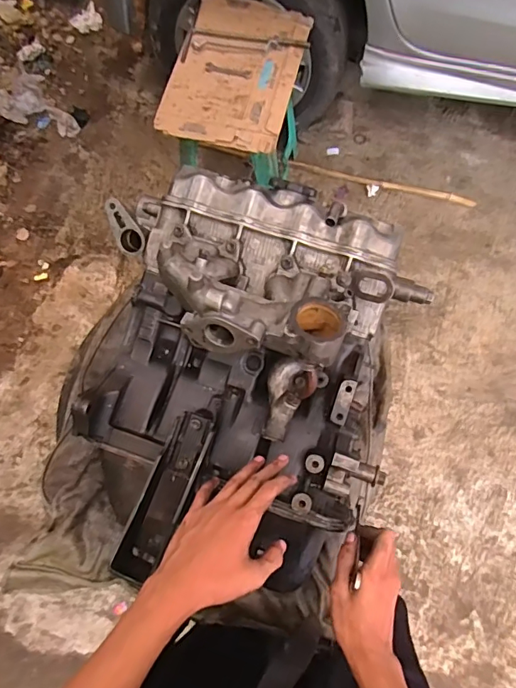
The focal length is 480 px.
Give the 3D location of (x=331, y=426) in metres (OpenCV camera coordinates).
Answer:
(0.091, 0.103, 0.598)

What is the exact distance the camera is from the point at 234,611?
2.192 feet

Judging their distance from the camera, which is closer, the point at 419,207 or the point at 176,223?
the point at 176,223

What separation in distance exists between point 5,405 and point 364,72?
133.1 centimetres

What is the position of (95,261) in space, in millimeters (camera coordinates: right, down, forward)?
(-504, -256, 1486)

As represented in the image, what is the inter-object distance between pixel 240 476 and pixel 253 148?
805 millimetres

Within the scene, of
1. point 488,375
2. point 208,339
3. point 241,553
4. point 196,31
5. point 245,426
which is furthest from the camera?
point 488,375

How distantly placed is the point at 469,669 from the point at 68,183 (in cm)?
174.2

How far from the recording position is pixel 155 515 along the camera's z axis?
625 millimetres

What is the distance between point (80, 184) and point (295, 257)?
119.3 cm

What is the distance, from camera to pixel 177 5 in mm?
1268

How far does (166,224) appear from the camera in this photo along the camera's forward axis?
0.633 metres

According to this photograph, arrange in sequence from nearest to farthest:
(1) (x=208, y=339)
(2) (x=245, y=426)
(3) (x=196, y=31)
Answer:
1. (1) (x=208, y=339)
2. (2) (x=245, y=426)
3. (3) (x=196, y=31)

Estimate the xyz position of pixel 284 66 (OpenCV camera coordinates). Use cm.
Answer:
(6.1, -65.4, 113.0)

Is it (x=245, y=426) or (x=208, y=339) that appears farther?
(x=245, y=426)

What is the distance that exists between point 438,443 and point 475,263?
0.561 metres

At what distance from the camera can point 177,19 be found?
129.1cm

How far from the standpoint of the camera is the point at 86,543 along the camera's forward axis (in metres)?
0.689

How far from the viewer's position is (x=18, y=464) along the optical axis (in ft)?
4.237

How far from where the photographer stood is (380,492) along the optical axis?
1260mm

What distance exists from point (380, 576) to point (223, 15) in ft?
4.107

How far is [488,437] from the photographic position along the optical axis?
4.259 feet

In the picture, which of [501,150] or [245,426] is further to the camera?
[501,150]
